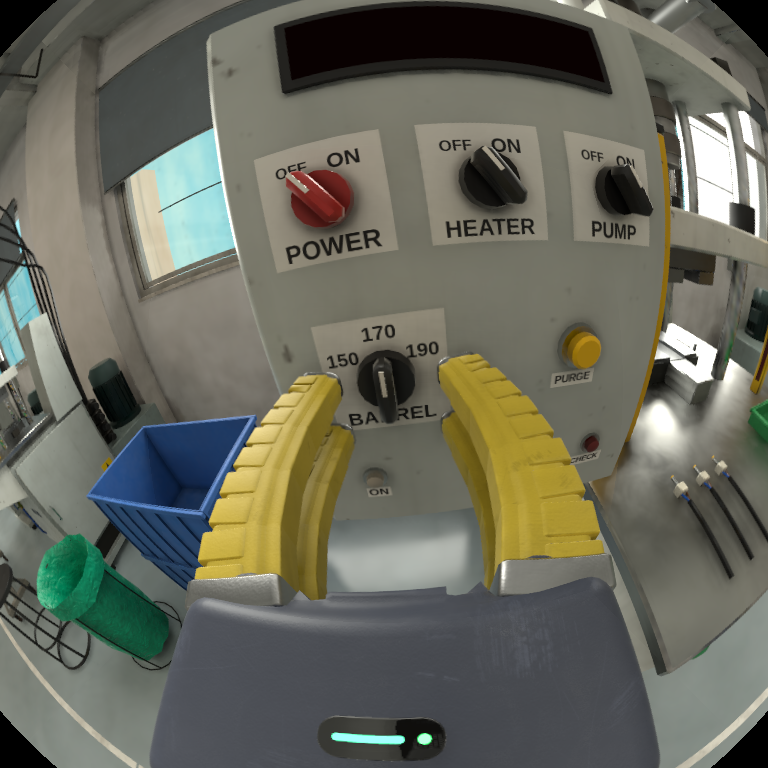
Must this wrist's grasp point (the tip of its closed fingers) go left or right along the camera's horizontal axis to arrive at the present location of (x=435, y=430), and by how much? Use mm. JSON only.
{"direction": "right", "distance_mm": 29}

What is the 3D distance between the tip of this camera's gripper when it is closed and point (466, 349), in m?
0.055

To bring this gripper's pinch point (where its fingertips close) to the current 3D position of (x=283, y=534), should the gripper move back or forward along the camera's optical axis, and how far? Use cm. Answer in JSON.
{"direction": "back", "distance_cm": 7.8}

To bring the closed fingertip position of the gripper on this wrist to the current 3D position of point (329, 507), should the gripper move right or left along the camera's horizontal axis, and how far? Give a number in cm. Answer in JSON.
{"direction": "left", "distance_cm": 2.7}

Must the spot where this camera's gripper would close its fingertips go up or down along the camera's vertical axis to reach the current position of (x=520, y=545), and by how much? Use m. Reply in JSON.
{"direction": "down", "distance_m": 0.023}

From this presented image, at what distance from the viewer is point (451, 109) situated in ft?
0.331

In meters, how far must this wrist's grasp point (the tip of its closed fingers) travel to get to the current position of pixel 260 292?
0.093

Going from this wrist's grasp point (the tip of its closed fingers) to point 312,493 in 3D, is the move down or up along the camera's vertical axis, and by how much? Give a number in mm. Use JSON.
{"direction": "down", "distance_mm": 33}

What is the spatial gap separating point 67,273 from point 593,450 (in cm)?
279.8

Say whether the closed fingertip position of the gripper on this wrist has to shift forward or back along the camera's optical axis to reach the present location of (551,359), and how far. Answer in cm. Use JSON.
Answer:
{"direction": "forward", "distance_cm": 2.0}

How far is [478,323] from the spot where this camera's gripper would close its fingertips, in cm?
6.5

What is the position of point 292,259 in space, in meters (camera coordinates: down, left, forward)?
(-0.063, 0.046, 0.140)

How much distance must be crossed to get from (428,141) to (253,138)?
0.284ft

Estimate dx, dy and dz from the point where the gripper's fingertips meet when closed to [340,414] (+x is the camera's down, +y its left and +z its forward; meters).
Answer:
(0.007, 0.032, 0.040)

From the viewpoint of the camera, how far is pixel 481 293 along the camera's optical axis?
5.84 inches

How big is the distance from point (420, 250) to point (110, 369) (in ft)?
7.120

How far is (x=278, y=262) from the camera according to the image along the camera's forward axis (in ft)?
0.462

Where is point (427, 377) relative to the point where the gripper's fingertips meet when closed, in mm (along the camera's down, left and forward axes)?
(-15, -20, 27)

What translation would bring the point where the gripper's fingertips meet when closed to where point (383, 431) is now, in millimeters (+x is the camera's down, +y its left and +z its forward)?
(19, 5, 47)

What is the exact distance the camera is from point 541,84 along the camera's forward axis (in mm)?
86
